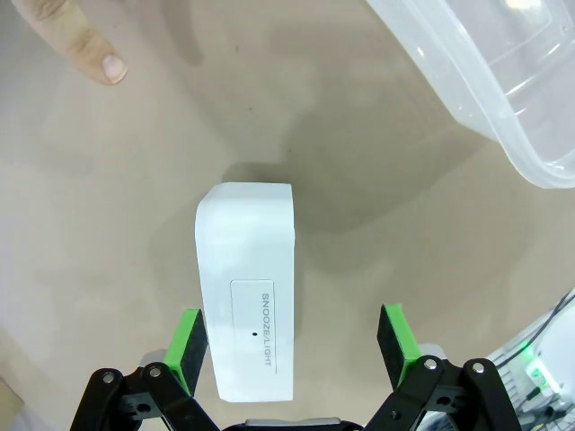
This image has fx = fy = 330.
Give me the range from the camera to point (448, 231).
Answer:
220 millimetres
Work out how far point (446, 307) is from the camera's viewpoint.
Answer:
242 millimetres
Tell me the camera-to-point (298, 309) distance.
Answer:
244 millimetres
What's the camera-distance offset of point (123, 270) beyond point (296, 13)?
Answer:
62 millimetres
